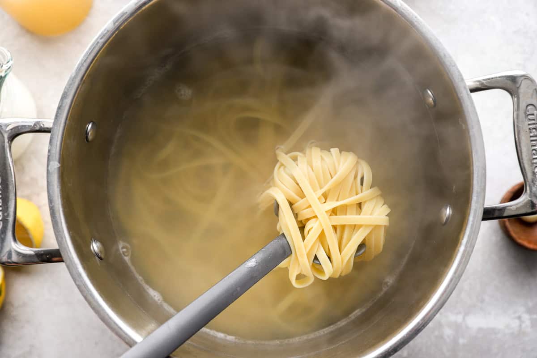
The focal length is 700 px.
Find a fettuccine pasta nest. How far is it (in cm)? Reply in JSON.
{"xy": [326, 212], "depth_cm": 47.0}
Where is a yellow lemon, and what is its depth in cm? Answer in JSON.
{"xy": [28, 223], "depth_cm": 50.6}
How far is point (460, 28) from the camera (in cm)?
54.3
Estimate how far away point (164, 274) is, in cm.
50.8
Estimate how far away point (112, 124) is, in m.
0.507
